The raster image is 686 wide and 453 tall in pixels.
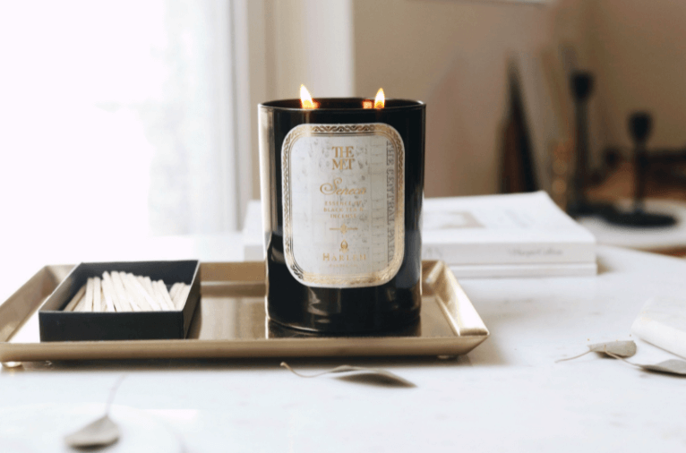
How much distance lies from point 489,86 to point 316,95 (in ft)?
2.10

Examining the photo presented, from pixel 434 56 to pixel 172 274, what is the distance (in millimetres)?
1348

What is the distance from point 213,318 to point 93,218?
2.81 ft

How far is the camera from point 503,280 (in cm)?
60

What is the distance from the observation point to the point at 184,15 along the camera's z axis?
4.18 feet

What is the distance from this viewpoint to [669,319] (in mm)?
415

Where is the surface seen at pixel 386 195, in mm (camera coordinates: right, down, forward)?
(26, -18, 396)

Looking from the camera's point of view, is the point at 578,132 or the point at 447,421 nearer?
the point at 447,421

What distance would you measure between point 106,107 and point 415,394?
3.36ft

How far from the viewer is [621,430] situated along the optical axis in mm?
312

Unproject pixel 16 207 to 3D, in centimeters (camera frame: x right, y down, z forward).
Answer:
(-56, -3, 114)

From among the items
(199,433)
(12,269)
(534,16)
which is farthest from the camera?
(534,16)

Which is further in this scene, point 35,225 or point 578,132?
point 578,132

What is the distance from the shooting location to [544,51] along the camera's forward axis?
6.48 feet

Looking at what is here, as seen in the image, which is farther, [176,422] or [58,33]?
[58,33]

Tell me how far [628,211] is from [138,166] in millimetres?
1155

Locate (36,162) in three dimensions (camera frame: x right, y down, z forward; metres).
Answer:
(-0.52, -0.11, 1.14)

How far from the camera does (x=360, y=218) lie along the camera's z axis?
0.39 m

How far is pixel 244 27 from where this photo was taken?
4.34 feet

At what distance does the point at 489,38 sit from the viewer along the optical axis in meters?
1.82

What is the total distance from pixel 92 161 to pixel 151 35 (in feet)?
0.85

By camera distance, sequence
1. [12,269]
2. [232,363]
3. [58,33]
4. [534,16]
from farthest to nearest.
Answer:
1. [534,16]
2. [58,33]
3. [12,269]
4. [232,363]

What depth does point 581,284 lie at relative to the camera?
574mm
